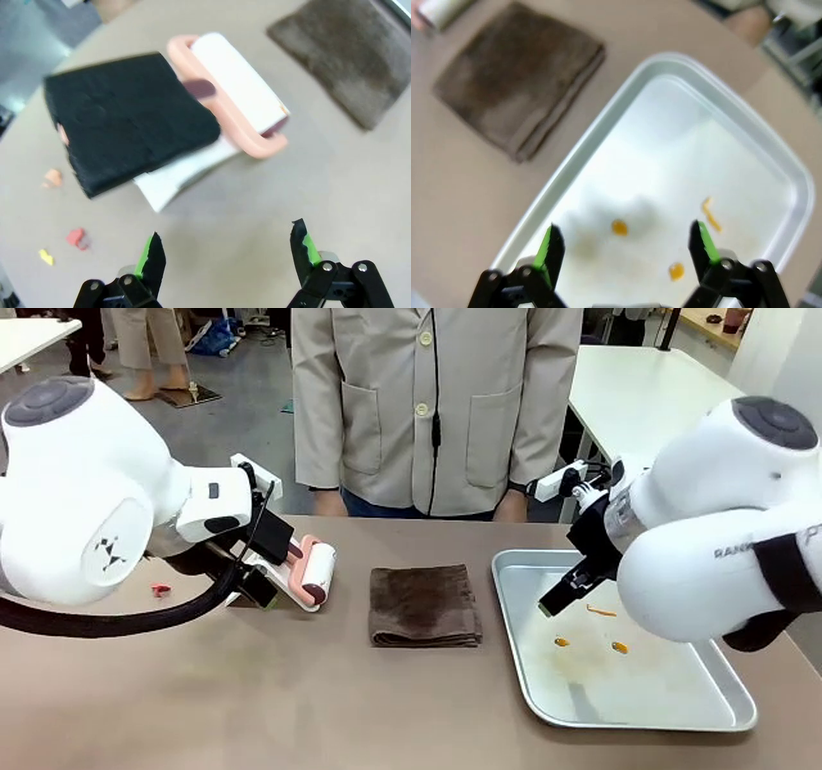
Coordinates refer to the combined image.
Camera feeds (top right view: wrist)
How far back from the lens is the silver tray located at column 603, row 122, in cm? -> Around 22.6 cm.
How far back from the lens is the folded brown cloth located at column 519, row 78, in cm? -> Around 23.2 cm.
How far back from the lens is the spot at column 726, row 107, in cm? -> Around 25.6 cm.
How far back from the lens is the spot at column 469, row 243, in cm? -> Around 21.8 cm.
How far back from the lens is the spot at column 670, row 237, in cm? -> Around 24.1 cm.
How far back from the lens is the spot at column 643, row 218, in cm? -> Around 24.0 cm.
